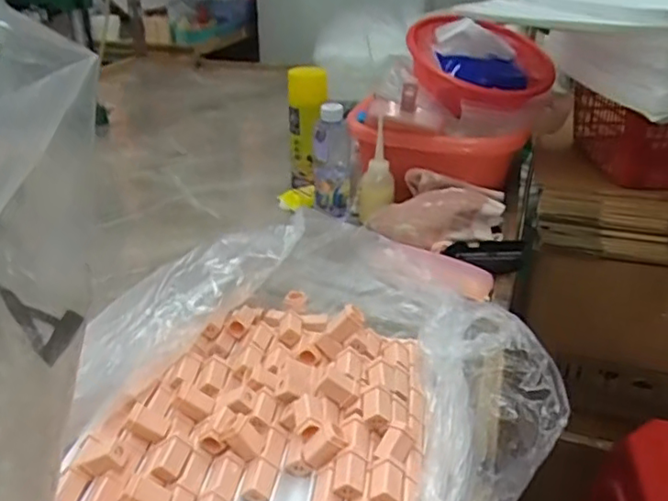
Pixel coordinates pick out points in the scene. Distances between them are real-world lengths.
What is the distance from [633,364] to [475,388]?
438 mm

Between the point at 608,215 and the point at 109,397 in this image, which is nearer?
the point at 109,397

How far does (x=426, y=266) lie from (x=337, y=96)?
85.8 centimetres

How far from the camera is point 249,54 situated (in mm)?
2435

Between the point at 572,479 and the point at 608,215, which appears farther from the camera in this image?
the point at 572,479

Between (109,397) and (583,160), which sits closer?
(109,397)

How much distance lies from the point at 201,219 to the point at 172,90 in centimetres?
93.3

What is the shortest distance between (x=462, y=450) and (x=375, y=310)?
227mm

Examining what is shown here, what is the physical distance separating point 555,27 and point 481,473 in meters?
0.54

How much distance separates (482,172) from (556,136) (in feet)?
0.55

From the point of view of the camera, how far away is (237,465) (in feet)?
1.69

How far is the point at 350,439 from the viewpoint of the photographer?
1.706 feet

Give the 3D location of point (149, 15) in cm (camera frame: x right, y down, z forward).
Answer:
(-64.8, -82.5, 214.3)

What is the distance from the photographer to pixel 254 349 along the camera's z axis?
610 millimetres

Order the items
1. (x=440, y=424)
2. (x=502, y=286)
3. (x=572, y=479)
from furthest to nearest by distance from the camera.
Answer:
(x=572, y=479)
(x=502, y=286)
(x=440, y=424)

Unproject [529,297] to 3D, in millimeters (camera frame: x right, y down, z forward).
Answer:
(290, 70, 905)

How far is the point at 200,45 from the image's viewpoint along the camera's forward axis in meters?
2.29

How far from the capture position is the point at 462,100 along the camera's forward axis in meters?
0.89

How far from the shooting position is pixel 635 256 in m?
0.82

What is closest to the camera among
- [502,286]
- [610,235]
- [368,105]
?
[502,286]

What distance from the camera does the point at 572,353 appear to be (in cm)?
93.6

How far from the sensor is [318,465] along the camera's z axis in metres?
0.51

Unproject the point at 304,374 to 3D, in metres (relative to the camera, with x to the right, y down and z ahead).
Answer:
(-0.029, 0.119, 0.585)
